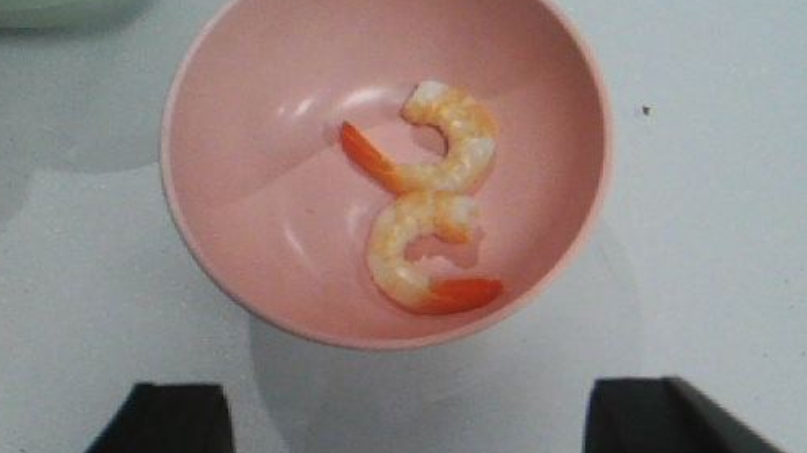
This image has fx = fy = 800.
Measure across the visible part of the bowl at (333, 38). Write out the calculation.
Actual size: about 13.2 cm
Edges: (162, 145), (608, 145)
Size in pixels = 608 - 162 = 446 px
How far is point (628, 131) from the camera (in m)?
0.30
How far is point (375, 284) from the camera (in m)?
0.27
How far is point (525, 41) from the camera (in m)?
0.27
